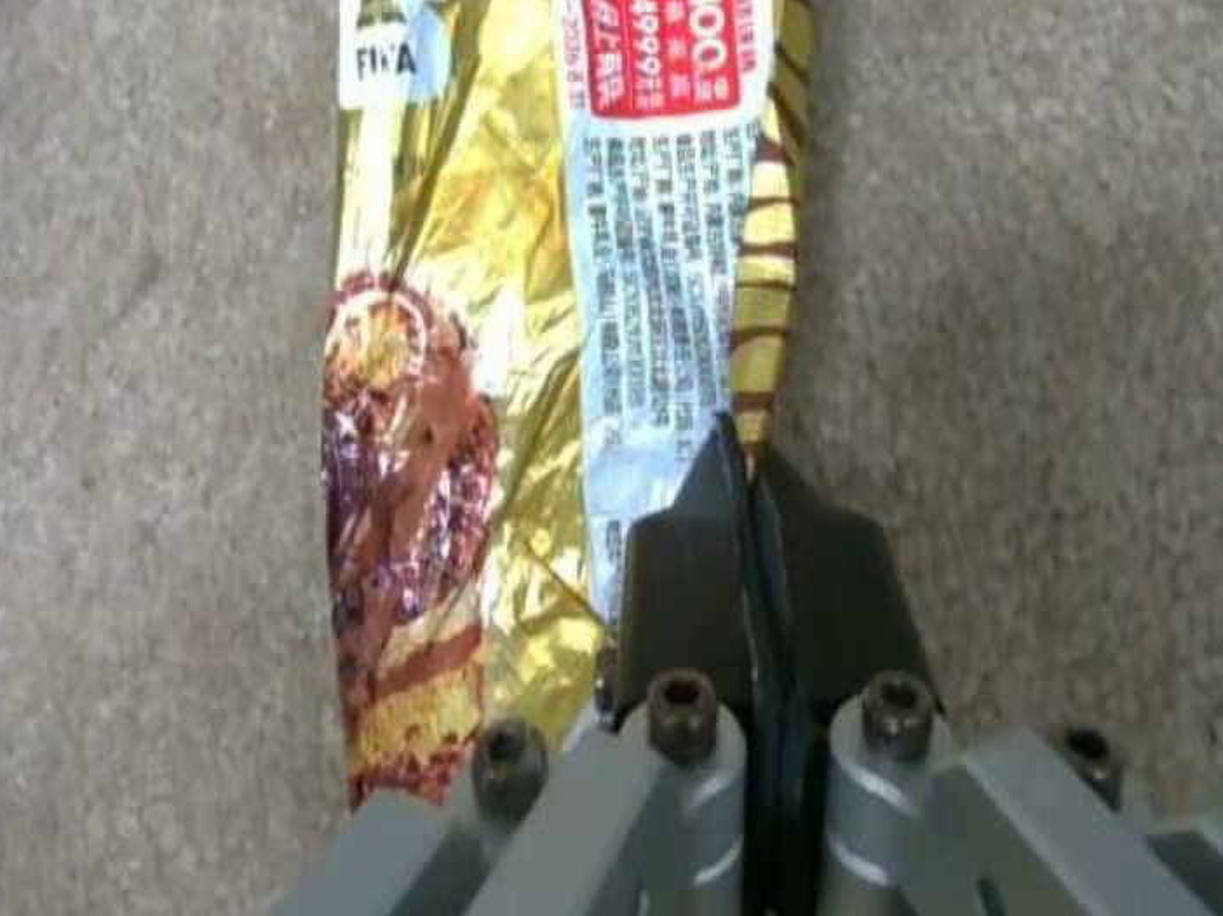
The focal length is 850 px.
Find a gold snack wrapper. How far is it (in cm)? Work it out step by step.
Location: (572, 63)
Edge pixels: (327, 333), (783, 352)
Apparent size = √((783 − 327)² + (352 − 333)²) = 456 px
True size ≈ 7.6 cm
Depth = focal length × true size ÷ apparent size = 850 × 7.6 ÷ 456 = 14.2 cm
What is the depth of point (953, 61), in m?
0.15
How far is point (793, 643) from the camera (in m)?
0.10
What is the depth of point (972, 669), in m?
0.13
